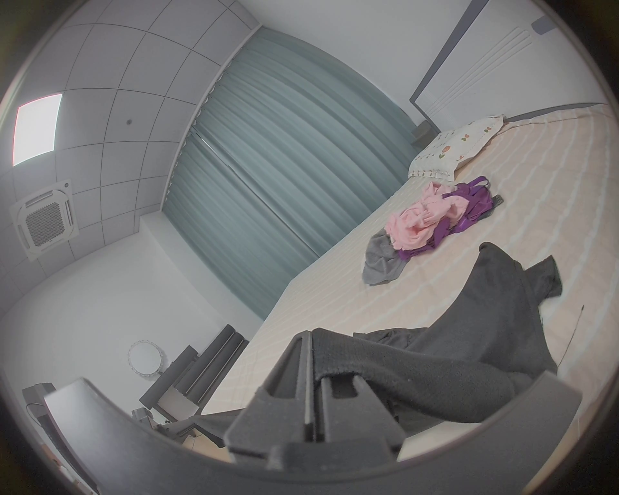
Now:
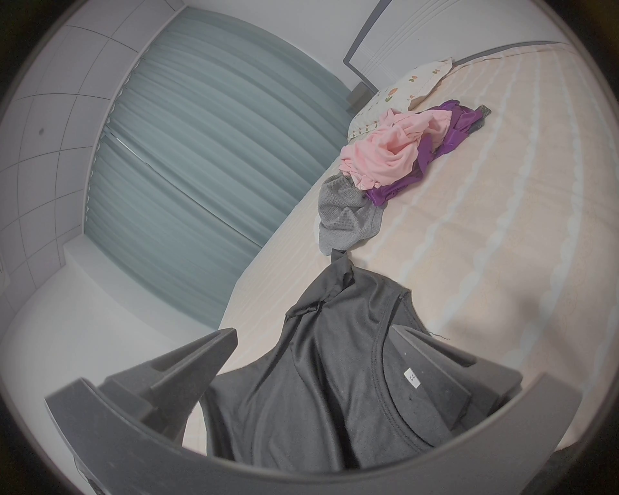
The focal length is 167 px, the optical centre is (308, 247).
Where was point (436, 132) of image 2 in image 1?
[453, 216]
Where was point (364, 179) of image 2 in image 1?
[396, 243]
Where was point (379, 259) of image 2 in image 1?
[391, 295]
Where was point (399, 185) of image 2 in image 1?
[420, 249]
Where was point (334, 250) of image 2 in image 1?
[368, 282]
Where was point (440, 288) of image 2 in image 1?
[409, 318]
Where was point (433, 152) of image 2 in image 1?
[449, 229]
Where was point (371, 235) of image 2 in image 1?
[393, 278]
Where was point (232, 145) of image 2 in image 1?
[306, 166]
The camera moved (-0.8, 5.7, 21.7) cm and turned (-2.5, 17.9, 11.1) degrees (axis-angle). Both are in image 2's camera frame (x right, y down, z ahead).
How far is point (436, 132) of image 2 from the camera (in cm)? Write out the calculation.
In image 1: (453, 216)
Lens distortion: too large to triangulate
Depth ~ 22.6 cm
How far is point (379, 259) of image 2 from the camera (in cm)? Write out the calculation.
In image 1: (391, 295)
Lens distortion: too large to triangulate
Depth ~ 24.4 cm
